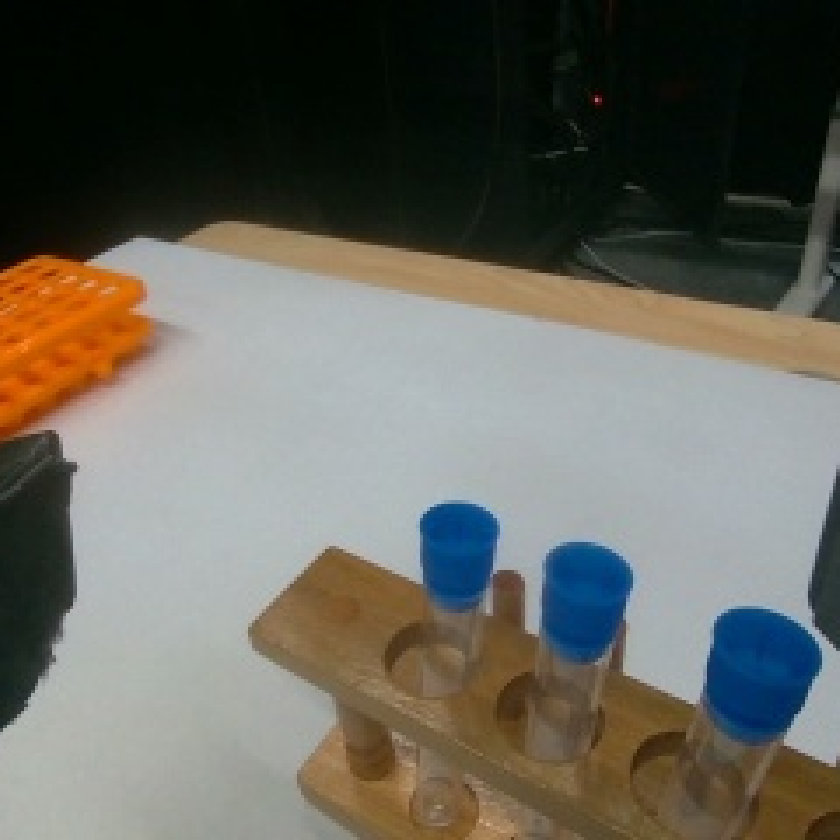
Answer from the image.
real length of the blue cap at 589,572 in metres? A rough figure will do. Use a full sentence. Lengthwise, the blue cap at 589,572 comes in at around 0.02 metres.
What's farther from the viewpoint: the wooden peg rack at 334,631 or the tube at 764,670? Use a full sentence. Of the wooden peg rack at 334,631 and the tube at 764,670, the more distant from the viewpoint is the wooden peg rack.
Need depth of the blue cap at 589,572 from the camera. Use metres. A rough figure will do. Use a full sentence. From the lens, the blue cap at 589,572 is about 0.14 metres away.
